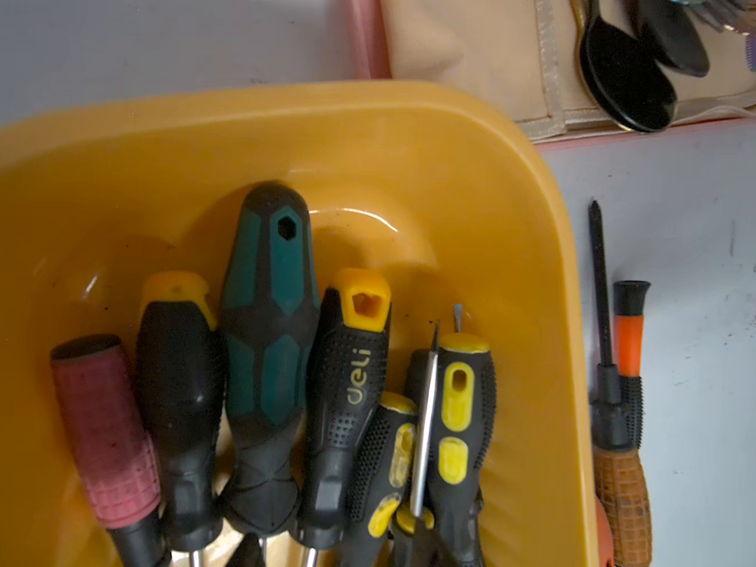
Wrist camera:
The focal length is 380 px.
**Pushing the yellow tub seen at (11, 556) from its right side in the image, would it travel toward the edge or the middle of the photo?
(A) the middle (B) the edge**
B

**If only the left half of the picture were kept, would the part of the yellow tub seen at (11, 556) be cropped out?
(A) yes (B) no**
B

